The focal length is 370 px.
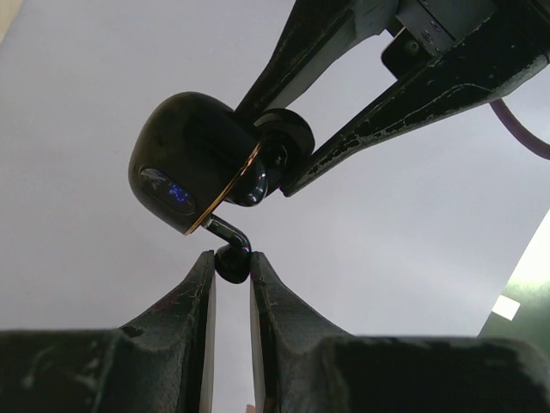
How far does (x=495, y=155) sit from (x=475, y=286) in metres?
0.248

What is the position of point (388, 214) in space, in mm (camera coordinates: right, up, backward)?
(194, -14, -658)

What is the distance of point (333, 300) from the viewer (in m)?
0.648

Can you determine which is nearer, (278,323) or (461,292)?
(278,323)

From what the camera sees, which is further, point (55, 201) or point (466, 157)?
point (466, 157)

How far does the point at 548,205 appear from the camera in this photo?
2.505 feet

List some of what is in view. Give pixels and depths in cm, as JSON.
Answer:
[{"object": "case", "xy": [193, 176], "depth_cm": 10.4}, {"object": "black earbud", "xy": [232, 265], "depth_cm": 14.2}]

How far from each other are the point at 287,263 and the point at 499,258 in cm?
43.3

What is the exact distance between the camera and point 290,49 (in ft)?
0.390

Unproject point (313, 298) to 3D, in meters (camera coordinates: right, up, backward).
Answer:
(0.063, -0.156, -0.636)

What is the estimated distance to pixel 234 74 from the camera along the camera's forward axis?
1.794 ft

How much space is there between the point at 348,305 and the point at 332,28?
59.8cm

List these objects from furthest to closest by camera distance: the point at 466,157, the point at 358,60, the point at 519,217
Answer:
the point at 519,217 → the point at 466,157 → the point at 358,60

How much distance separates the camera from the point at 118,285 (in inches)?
20.98

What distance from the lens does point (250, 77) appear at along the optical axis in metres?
0.554

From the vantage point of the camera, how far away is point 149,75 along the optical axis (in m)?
0.510

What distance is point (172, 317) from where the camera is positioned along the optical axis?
0.081 m

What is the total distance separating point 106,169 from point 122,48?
16.8 centimetres
